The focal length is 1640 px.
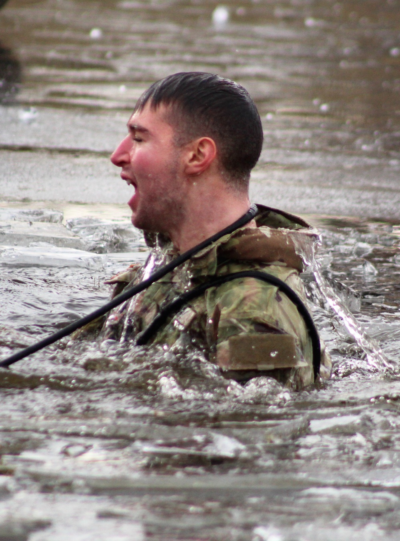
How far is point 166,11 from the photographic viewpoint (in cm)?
3984

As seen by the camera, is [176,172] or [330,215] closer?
[176,172]

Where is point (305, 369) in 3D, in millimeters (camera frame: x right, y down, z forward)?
(372, 352, 5789)

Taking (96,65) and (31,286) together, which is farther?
(96,65)

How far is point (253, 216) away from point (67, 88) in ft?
57.4

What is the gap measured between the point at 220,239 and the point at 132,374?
696 mm

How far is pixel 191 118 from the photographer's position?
6051mm

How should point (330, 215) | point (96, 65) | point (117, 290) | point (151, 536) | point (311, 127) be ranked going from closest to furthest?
1. point (151, 536)
2. point (117, 290)
3. point (330, 215)
4. point (311, 127)
5. point (96, 65)

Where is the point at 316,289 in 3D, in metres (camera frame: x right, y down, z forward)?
(0.66, 0.11, 9.23)

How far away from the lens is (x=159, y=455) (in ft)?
16.0

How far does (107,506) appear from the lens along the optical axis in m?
4.24

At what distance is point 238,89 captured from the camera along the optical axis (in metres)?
6.11

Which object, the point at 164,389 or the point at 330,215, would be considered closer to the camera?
the point at 164,389

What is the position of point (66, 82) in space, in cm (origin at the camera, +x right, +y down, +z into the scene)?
(-198, -278, 2416)

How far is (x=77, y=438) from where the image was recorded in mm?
5062

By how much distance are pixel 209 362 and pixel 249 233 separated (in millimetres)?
468

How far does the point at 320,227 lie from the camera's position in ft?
41.4

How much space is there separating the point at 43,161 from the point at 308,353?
35.7 feet

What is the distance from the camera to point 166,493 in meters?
4.40

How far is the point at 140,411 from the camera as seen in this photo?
18.2ft

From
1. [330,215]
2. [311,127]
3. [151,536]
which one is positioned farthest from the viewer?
[311,127]

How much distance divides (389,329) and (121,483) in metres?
4.24

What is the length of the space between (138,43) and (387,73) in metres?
5.53
